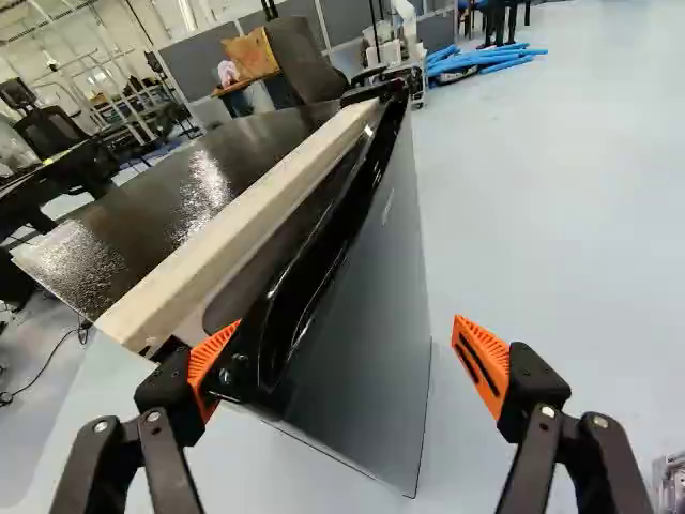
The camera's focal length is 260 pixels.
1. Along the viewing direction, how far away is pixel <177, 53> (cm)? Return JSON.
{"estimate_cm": 243.8}
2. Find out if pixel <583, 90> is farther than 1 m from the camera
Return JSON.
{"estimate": true}
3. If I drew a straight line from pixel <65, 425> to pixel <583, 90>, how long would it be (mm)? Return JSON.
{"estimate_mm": 4060}
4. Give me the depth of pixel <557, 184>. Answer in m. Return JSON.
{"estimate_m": 1.352}
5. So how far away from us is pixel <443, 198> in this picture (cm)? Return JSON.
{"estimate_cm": 151.9}
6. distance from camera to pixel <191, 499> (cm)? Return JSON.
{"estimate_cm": 7.7}
